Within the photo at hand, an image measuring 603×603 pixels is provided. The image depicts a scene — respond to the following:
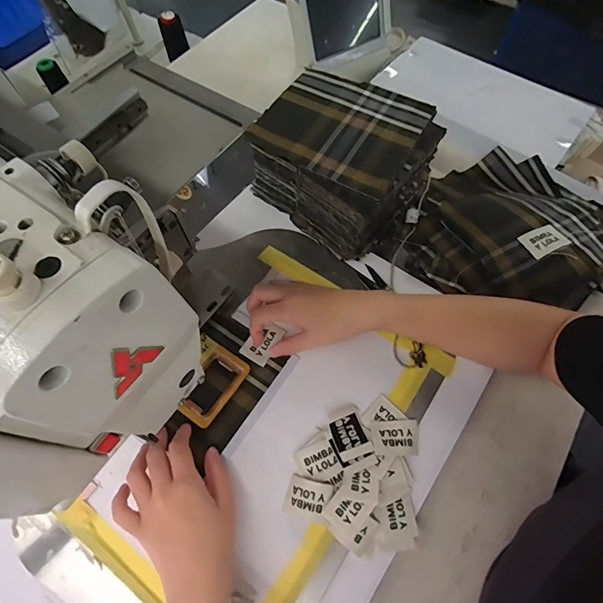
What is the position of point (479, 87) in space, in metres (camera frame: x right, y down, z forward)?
(0.297, -0.356, 0.640)

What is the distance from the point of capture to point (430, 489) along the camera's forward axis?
380mm

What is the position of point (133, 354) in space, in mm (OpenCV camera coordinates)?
(-96, 30, 221)

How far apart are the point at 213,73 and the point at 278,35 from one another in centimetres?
15.0

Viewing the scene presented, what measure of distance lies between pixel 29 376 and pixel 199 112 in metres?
0.58

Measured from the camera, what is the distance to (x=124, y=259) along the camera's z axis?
0.665ft

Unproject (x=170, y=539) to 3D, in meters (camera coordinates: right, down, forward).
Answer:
(-0.107, 0.195, 0.314)

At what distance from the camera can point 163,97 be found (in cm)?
65.0

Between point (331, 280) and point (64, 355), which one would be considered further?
point (331, 280)

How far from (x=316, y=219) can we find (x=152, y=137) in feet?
1.08

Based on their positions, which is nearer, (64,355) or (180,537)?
(64,355)

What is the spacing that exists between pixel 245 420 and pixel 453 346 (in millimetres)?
232

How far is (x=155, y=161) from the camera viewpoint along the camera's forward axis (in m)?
0.58

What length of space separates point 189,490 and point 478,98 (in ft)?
2.36

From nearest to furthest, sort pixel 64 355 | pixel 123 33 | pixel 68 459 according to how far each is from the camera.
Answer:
pixel 64 355
pixel 68 459
pixel 123 33

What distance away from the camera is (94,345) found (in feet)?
0.64

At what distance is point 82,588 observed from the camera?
0.34 m

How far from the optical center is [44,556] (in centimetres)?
35.5

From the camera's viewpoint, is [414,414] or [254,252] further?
[254,252]

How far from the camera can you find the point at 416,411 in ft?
1.33

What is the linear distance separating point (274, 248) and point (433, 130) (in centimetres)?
23.0

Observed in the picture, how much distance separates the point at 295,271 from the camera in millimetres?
481

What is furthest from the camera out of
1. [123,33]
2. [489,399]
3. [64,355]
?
[123,33]
